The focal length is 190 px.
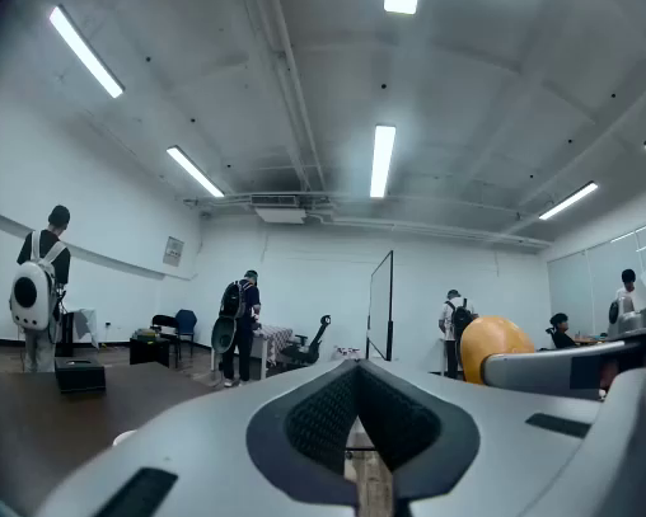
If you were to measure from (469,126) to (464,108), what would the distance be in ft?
1.049

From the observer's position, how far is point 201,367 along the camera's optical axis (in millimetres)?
2822

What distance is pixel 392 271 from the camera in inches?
64.12

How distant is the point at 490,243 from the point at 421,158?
287.0cm

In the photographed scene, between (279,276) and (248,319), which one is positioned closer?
(248,319)

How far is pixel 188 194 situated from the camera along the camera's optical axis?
3.927 meters

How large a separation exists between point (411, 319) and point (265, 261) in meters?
3.341

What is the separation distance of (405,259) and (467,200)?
6.423ft

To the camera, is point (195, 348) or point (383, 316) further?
point (195, 348)

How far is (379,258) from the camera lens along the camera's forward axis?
3898 mm

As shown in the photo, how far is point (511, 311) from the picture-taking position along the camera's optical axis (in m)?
3.051

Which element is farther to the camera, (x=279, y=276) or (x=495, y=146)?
(x=279, y=276)

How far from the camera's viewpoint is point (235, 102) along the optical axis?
2130 millimetres

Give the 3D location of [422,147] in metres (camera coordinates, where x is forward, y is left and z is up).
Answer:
(2.521, -1.506, 1.777)

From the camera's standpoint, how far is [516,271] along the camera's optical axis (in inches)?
128.62

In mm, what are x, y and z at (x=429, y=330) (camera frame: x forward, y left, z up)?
(3309, -2096, -1470)

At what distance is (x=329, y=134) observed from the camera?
262.5 cm

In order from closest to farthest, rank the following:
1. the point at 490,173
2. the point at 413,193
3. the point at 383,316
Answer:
the point at 383,316 < the point at 490,173 < the point at 413,193

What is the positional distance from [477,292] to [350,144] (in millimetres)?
3975

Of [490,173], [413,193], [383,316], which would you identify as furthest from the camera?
[413,193]

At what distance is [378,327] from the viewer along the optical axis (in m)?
1.987

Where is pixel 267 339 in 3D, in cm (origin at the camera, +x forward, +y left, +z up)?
(285.8, 88.8, -125.6)

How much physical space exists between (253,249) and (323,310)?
209.9 cm
